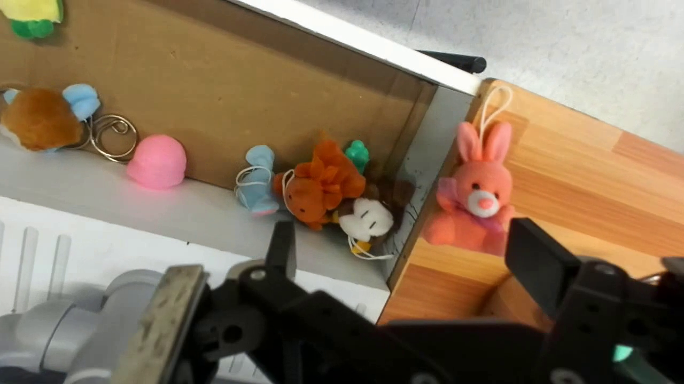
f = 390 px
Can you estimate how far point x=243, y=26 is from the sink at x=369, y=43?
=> Approx. 0.104 meters
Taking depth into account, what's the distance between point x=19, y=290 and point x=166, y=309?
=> Approx. 0.226 meters
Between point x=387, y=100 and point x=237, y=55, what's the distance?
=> Approx. 0.123 meters
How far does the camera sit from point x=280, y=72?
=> Approx. 0.307 meters
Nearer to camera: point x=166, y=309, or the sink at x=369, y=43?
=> Point x=166, y=309
